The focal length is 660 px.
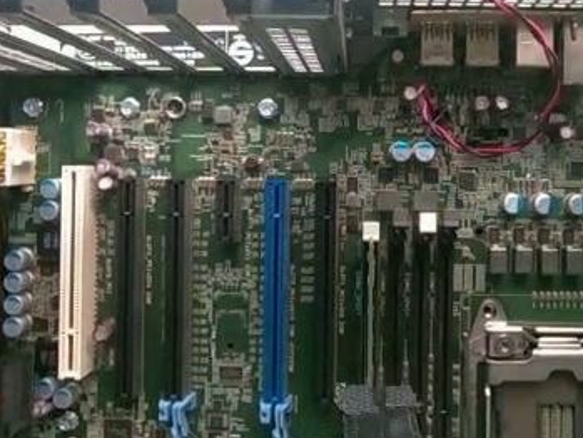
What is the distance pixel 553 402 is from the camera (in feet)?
0.881

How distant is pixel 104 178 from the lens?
275mm

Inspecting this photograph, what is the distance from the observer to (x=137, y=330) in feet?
0.924

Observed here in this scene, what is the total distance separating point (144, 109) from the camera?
11.12 inches

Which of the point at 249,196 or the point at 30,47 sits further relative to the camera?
the point at 249,196

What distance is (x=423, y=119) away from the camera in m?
0.270

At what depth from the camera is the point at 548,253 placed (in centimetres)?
26.1

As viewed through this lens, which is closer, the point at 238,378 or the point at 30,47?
the point at 30,47

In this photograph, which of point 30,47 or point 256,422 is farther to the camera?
point 256,422

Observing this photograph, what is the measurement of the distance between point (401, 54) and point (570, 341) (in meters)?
0.135

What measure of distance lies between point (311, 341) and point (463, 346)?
0.206ft

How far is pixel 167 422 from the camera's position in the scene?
0.948 ft

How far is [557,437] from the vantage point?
0.884 ft

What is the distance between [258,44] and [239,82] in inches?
2.95

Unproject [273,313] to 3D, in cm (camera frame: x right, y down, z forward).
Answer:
(-0.7, 3.8, 27.5)

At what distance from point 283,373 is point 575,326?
12.2 centimetres

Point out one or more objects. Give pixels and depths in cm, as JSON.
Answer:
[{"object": "ram", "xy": [375, 310], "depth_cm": 27.5}, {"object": "socket", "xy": [553, 395], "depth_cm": 26.8}]

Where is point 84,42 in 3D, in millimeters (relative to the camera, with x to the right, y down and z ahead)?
(-68, -58, 217)
